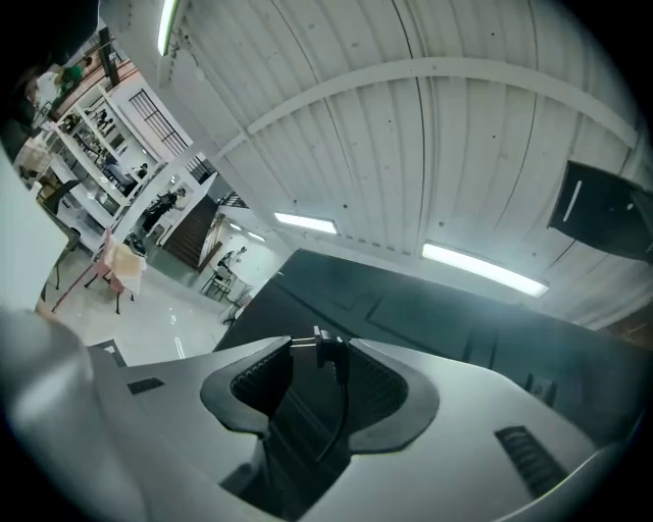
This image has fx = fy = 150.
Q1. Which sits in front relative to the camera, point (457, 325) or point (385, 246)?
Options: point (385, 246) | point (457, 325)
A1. point (457, 325)

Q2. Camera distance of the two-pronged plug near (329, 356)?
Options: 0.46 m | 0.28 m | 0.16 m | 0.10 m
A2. 0.10 m

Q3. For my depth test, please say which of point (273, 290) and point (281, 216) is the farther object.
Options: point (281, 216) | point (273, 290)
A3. point (281, 216)

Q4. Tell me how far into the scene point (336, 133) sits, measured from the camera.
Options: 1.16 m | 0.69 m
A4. 1.16 m

